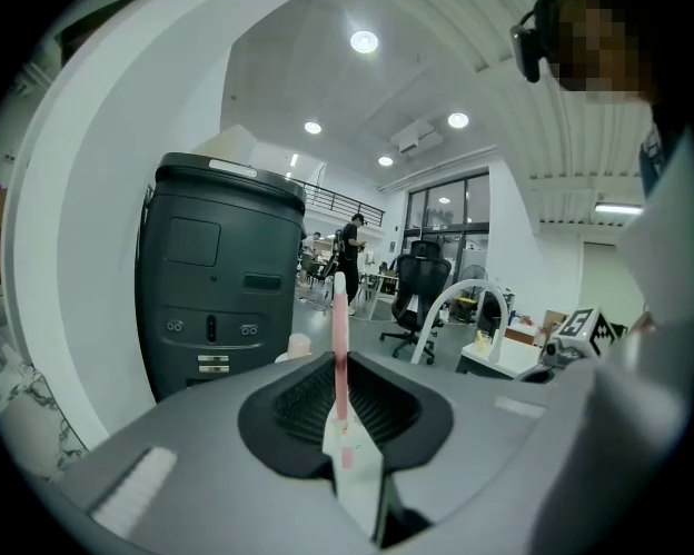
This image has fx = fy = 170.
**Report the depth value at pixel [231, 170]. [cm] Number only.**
33.4

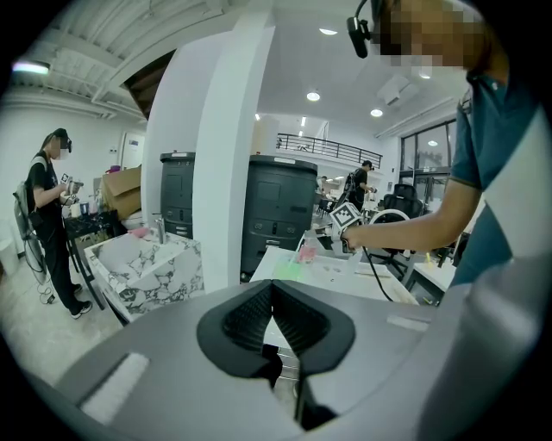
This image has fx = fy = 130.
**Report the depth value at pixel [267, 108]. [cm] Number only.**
493.3

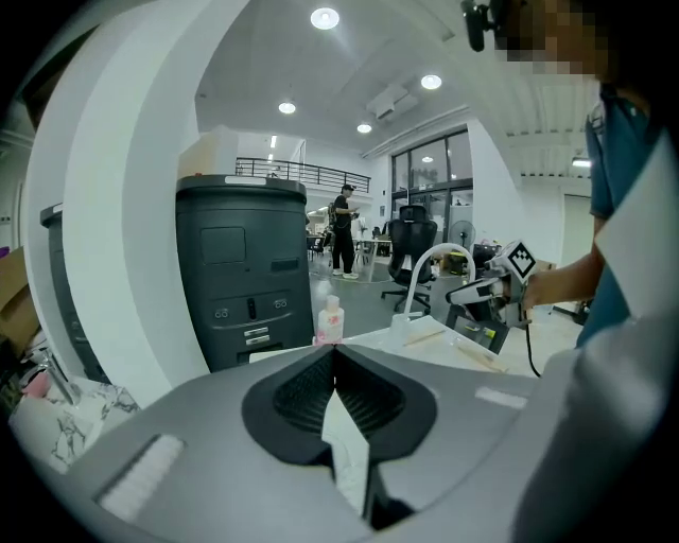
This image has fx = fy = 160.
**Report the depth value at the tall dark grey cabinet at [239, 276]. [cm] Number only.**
52.7

